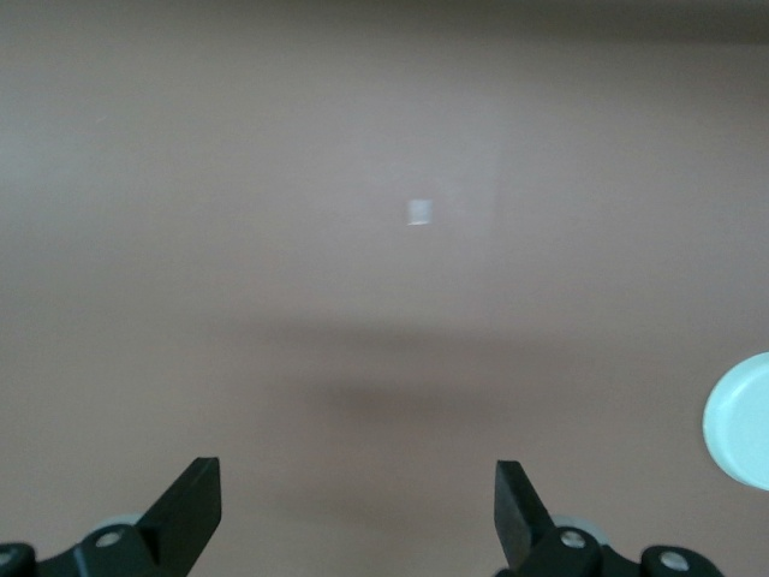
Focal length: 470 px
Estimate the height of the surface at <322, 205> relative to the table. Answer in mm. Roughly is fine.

0 mm

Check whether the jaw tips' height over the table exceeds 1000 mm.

no

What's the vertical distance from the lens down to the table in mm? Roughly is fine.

581 mm

